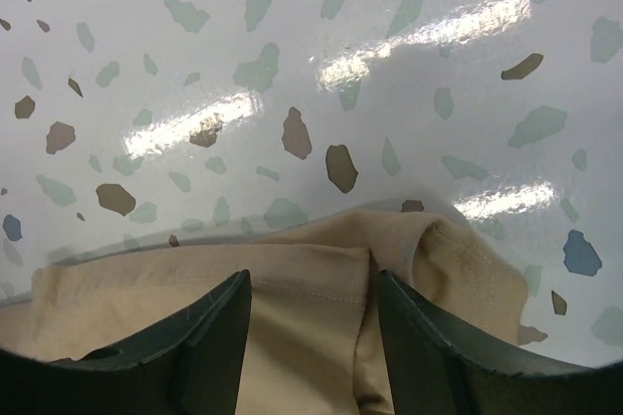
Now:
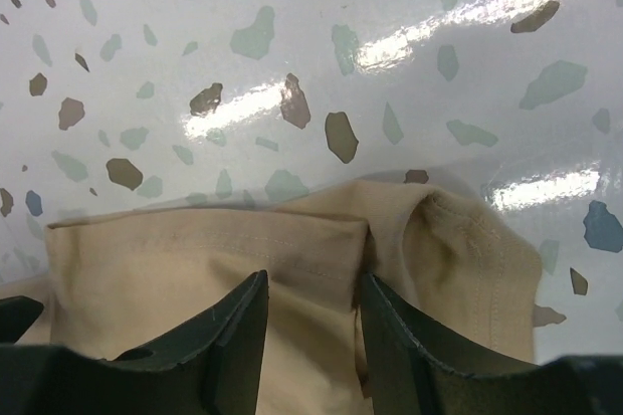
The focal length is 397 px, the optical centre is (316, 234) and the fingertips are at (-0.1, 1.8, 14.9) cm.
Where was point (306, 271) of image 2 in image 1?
[310, 295]
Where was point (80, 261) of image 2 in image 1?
[63, 298]
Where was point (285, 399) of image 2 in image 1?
out of view
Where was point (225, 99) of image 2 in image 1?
[226, 129]
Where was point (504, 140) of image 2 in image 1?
[494, 174]
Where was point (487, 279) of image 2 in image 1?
[479, 302]
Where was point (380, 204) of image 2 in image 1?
[384, 231]
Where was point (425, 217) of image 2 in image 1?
[424, 244]
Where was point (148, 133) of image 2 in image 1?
[143, 159]
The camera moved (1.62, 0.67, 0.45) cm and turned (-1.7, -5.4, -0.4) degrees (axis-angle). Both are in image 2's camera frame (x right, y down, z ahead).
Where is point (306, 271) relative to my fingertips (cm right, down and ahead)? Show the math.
Same point in image 1: (310, 295)
Lens distortion: small
With the camera's turn undone = (310, 295) rotated by (1.7, 5.4, 0.4) degrees = (347, 283)
Parallax in x = 347 - 306 = 41 px
Pixels from centre = 347 - 316 = 31 px
Depth = (focal length × move right - pixels from centre × move ahead) / parallax = (397 × 1.62 - 31 × 0.45) / 41 = (643.14 - 13.95) / 41 = 629.19 / 41 = 15.3 cm
Right of the camera = (x - centre x) × depth / focal length = (306 - 316) × 15.3 / 397 = -0.4 cm
Down from the camera = (y - centre y) × depth / focal length = (271 - 234) × 15.3 / 397 = 1.4 cm
From the fingertips = (right, down, depth) - fingertips = (-0.4, 1.4, 15.3) - (-0.1, 1.8, 14.9) = (-0.3, -0.4, 0.4) cm
Is that point where the fingertips would close? maybe
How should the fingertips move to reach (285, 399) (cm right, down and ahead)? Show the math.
Same point in image 1: out of view, so can't triangulate
Estimated depth ≈ 17.9 cm
Right of the camera = (x - centre x) × depth / focal length = (285 - 316) × 17.9 / 397 = -1.4 cm
Down from the camera = (y - centre y) × depth / focal length = (399 - 234) × 17.9 / 397 = 7.4 cm
From the fingertips = (right, down, depth) - fingertips = (-1.4, 7.4, 17.9) - (-0.1, 1.8, 14.9) = (-1.3, 5.6, 3.0) cm
Is that point where the fingertips would close? no
